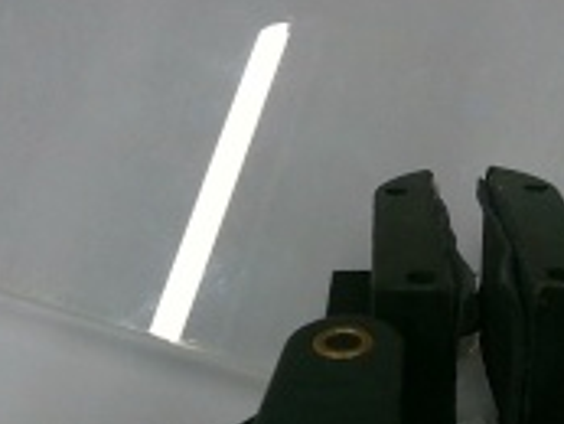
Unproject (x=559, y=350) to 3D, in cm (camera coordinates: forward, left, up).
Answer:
(7.7, -3.2, -1.6)

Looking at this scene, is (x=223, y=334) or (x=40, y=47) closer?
(x=223, y=334)

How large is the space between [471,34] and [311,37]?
32mm

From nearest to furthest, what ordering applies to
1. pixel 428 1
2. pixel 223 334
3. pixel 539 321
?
pixel 539 321
pixel 223 334
pixel 428 1

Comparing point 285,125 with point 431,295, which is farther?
point 285,125

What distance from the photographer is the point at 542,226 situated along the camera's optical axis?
88mm

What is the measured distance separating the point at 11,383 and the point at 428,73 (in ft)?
0.30

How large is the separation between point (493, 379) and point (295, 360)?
0.03m

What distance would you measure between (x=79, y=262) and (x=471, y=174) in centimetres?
7.2

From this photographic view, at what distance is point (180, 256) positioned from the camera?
13.0cm

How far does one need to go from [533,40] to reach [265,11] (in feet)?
0.18

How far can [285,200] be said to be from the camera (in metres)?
0.13

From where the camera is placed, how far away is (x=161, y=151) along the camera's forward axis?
14.1 cm

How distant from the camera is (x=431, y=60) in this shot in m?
0.14

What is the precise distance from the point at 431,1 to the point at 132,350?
8.8 cm

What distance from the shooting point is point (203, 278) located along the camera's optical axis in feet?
0.42

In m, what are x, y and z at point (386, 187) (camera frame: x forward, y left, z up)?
(0.104, -0.016, 0.004)

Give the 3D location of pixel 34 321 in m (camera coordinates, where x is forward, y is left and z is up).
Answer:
(0.131, 0.042, -0.019)

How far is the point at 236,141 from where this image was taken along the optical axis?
0.454 ft

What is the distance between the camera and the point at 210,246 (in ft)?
0.43

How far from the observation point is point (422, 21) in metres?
0.14

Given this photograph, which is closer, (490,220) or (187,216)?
(490,220)

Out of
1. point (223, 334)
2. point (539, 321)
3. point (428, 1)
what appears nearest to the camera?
point (539, 321)
